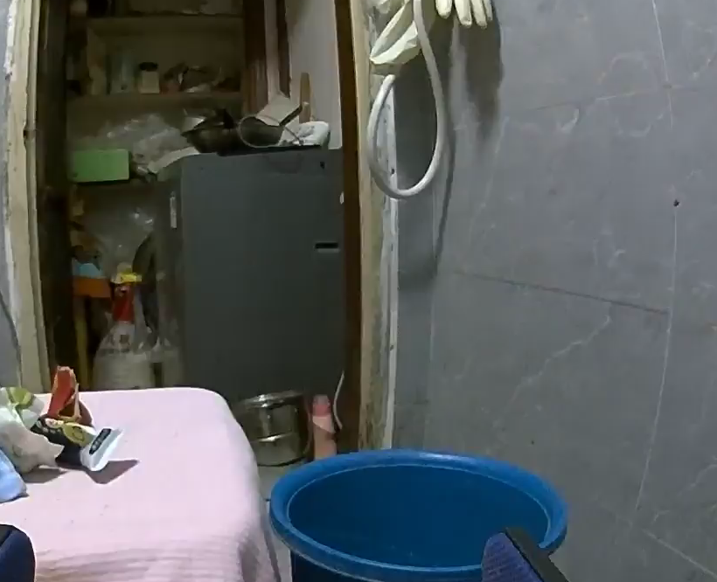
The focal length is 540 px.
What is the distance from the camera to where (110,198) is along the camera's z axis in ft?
6.486

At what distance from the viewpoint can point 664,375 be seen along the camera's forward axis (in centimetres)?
63.4

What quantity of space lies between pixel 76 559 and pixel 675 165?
2.449 ft

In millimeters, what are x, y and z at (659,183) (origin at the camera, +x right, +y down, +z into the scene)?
(409, -156, 633)

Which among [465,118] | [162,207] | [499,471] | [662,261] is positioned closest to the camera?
[499,471]

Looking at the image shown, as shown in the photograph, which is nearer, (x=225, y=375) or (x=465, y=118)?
(x=465, y=118)

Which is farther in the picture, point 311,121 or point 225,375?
point 311,121

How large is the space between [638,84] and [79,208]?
1867 millimetres

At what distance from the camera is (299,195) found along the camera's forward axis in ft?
4.770

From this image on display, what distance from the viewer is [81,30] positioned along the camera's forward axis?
1.897 meters

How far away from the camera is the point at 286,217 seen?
1.441 m

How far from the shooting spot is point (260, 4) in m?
2.146

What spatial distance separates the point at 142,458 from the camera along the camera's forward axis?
1.171 ft

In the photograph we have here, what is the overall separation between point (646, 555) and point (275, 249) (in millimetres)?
1137

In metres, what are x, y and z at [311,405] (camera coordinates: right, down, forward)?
(-0.114, 0.282, 1.313)

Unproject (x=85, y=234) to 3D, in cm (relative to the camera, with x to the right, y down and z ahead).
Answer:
(-101.7, -24.1, 184.6)

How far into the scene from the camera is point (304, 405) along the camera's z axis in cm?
126.8

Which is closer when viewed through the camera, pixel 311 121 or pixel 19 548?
pixel 19 548

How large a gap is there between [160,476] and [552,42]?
839 millimetres

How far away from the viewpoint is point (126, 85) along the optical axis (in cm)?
203.2

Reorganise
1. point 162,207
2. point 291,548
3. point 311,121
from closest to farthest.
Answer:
point 291,548
point 162,207
point 311,121

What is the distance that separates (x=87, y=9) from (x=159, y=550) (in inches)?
95.61

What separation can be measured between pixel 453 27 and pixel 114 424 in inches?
38.83
